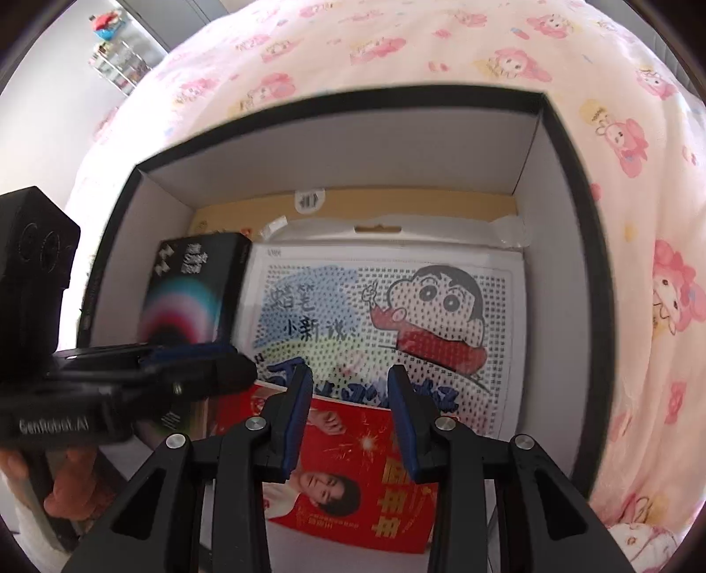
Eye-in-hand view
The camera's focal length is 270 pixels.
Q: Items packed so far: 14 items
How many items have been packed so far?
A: 14 items
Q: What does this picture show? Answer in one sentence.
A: A black gripper reaches over an open box with a black rim that holds a cartoon pack, a red pack and a dark box, with pink patterned fabric around it.
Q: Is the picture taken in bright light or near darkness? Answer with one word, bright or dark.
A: Bright
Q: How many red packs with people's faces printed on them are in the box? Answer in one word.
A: One
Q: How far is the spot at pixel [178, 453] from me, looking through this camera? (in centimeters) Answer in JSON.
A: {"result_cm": 6}
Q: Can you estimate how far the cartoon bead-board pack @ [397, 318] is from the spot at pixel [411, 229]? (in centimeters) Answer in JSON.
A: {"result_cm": 5}
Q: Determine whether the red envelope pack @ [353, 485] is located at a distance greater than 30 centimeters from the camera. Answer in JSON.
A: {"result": false}
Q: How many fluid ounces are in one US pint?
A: There are 16 US fluid ounces in one US pint.
